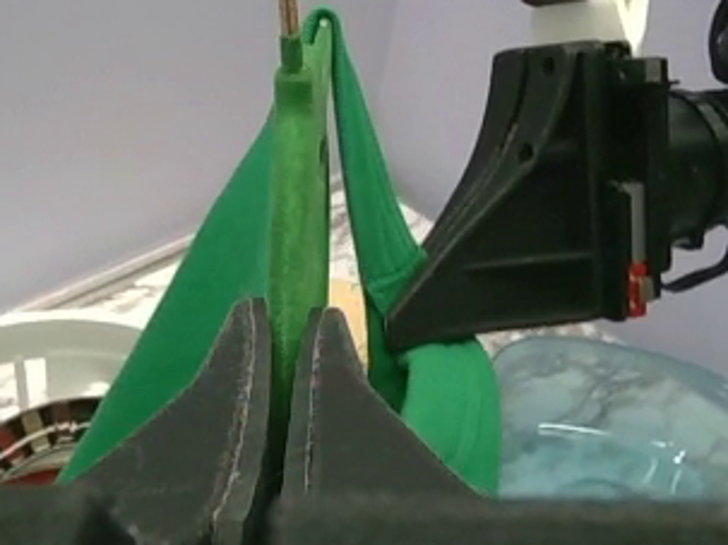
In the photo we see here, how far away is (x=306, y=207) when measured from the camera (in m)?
0.142

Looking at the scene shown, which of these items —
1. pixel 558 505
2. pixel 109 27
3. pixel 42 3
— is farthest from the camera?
pixel 109 27

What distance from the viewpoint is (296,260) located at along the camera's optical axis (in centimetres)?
13.9

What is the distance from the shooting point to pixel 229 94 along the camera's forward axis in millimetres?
983

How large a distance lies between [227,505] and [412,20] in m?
1.077

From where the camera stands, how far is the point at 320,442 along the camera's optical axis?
3.58 inches

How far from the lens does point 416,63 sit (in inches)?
44.36

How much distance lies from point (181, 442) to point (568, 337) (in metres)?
0.833

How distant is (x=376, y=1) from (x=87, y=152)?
38.9 cm

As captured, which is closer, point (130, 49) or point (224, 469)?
point (224, 469)

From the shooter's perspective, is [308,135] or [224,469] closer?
[224,469]

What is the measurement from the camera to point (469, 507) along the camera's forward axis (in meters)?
0.034

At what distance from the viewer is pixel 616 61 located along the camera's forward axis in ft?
1.084

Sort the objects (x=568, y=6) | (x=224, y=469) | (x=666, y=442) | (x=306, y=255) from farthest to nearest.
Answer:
(x=666, y=442) > (x=568, y=6) > (x=306, y=255) > (x=224, y=469)

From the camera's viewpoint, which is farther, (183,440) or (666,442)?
(666,442)

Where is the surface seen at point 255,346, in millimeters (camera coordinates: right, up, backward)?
(-14, -9, -122)

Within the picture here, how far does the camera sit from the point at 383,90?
1.178m

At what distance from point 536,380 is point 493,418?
0.569 m

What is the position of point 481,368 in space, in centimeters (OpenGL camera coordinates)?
(4.1, -3.4, -33.7)

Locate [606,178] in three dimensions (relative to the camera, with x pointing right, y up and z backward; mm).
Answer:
(87, 34, -339)

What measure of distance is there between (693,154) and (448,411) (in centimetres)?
13.6

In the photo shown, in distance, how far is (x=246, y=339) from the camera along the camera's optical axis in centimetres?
12.6

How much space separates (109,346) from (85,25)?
300 mm
